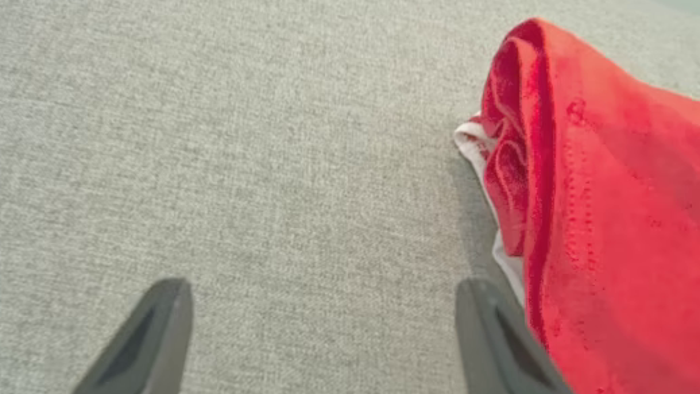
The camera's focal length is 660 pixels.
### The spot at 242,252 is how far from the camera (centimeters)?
17.9

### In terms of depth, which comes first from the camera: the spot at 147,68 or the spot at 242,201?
spot at 242,201

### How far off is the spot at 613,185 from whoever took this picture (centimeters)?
18.8

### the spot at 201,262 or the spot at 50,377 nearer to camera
spot at 50,377

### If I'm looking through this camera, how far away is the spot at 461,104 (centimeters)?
26.1

